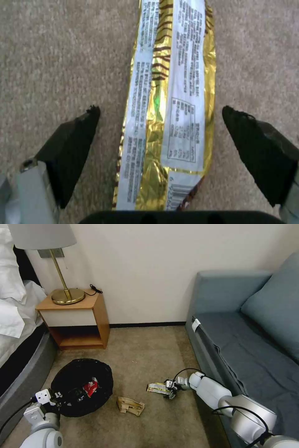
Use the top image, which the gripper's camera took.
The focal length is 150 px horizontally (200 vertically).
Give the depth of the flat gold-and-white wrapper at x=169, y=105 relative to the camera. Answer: 11.3 cm
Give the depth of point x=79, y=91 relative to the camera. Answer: 12.0 cm
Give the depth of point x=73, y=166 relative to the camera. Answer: 8.3 cm
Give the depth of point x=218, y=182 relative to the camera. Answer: 13.9 cm
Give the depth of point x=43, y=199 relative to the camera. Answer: 5.8 cm
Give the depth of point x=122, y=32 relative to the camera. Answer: 13.4 cm
